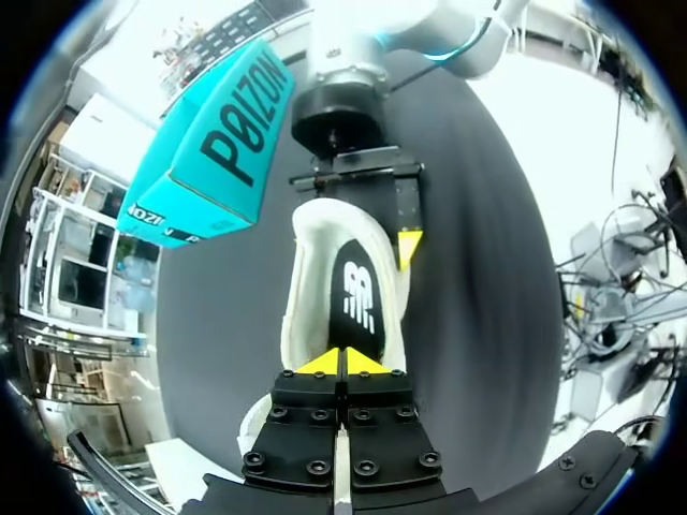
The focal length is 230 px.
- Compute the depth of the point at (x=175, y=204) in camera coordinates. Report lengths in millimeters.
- 222 mm.
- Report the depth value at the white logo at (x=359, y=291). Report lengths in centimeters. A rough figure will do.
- 19 cm.
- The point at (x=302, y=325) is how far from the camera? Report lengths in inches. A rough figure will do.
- 6 in.
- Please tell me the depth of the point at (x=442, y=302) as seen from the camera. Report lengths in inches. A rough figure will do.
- 8 in.
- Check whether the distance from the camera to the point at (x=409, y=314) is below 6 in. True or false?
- False.
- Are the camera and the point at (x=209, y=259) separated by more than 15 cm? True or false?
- True.
